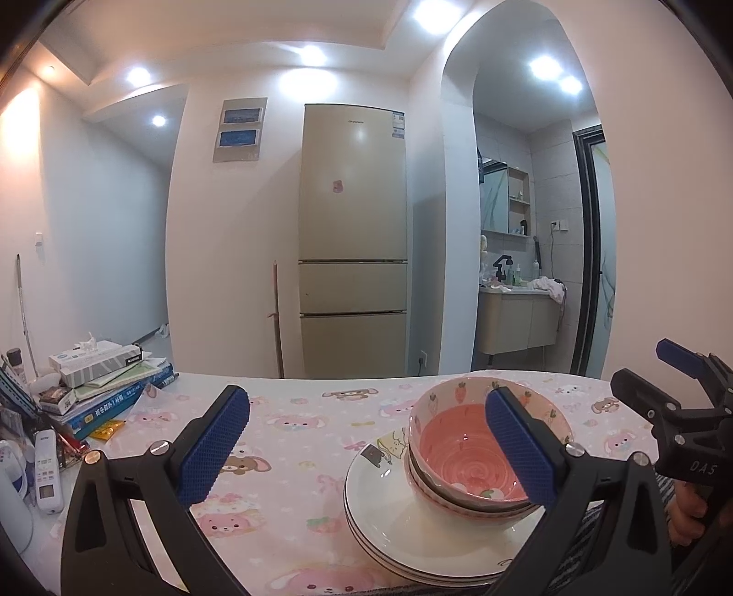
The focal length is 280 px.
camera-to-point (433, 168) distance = 1.5 metres
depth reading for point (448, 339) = 1.6 metres
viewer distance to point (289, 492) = 0.2 metres
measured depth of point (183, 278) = 1.5 metres
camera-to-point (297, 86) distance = 1.5 metres
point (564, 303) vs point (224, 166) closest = Point (224, 166)
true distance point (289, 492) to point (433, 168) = 1.7 metres
